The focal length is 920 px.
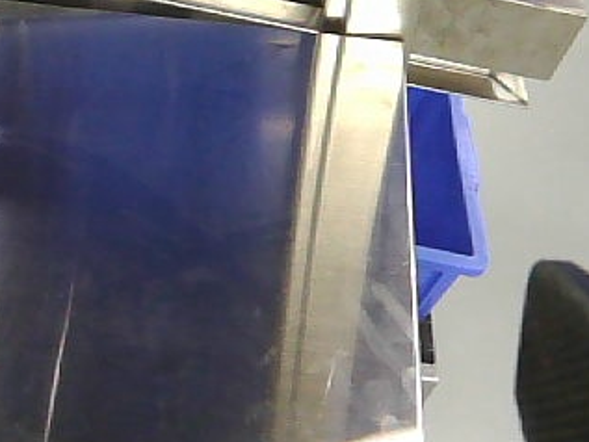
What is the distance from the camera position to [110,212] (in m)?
0.496

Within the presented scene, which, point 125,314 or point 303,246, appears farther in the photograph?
point 303,246

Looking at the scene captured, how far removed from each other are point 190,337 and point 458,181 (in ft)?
2.143

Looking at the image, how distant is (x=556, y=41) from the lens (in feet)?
2.231

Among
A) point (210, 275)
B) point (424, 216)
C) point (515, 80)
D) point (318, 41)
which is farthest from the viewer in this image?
point (424, 216)

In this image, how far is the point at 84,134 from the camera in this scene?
1.739 feet

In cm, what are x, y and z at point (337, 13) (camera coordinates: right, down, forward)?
(2.9, -14.0, 61.5)

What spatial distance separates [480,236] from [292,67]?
48.0cm

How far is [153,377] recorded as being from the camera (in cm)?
43.9

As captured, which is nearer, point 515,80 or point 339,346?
point 339,346

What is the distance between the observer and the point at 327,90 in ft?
1.892

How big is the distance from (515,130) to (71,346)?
1227 mm

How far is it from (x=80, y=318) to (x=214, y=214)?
92mm

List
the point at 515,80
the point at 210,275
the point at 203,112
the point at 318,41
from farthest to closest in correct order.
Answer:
the point at 515,80
the point at 318,41
the point at 203,112
the point at 210,275

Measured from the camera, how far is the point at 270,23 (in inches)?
24.43

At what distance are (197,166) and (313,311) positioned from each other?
11.2 cm

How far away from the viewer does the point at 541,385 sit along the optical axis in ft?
0.353

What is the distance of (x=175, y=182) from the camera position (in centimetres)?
51.4

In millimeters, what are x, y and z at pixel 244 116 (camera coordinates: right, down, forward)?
(-30, -63, 554)

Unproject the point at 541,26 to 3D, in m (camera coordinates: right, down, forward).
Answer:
(0.179, -0.141, 0.667)

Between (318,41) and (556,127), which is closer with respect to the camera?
(318,41)

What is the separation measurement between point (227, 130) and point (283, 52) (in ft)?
0.270

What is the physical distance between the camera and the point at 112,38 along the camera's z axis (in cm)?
58.5
